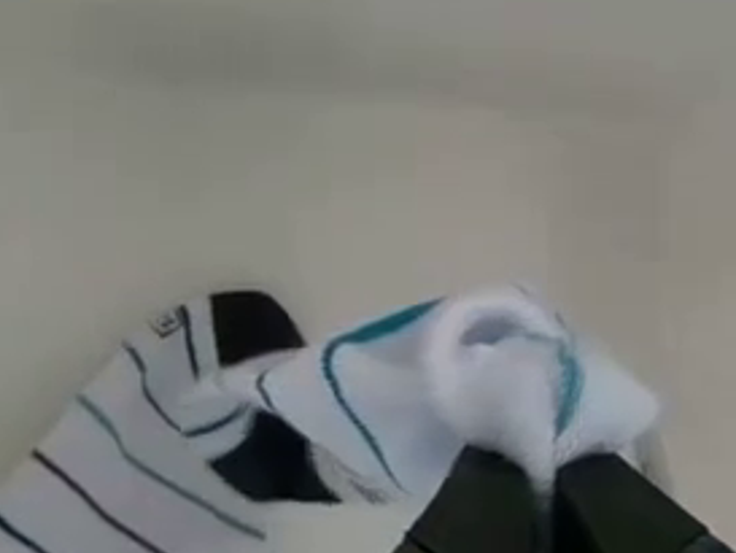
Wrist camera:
The depth of the spot at 128,111 is 296 millimeters.
The spot at 152,147 lies at a distance from the spot at 184,160 of about 11 millimeters.
The spot at 184,160 sits 301 millimeters from the camera.
The spot at 138,63 is at a depth of 290 millimeters.
The spot at 661,168 sits 314 millimeters from the camera.
